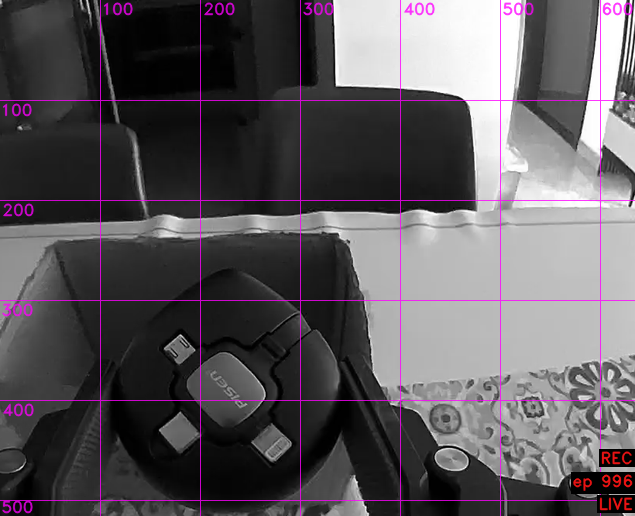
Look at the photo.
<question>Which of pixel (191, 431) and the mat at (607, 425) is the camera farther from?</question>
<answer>My answer is the mat at (607, 425).</answer>
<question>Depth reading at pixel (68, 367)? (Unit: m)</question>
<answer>I'd say 0.35 m.</answer>
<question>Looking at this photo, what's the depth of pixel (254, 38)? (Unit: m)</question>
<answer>Approximately 1.47 m.</answer>
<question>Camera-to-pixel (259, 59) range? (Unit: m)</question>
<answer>Pixel (259, 59) sits about 1.51 m away.</answer>
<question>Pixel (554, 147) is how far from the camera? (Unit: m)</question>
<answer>That's 2.76 m.</answer>
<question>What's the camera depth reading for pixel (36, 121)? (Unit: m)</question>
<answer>Pixel (36, 121) sits about 1.45 m away.</answer>
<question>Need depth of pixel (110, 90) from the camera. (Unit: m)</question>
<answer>Somewhere near 1.41 m.</answer>
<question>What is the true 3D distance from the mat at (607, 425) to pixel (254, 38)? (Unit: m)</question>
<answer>roughly 1.48 m</answer>
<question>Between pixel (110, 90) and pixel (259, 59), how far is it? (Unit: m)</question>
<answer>roughly 0.51 m</answer>
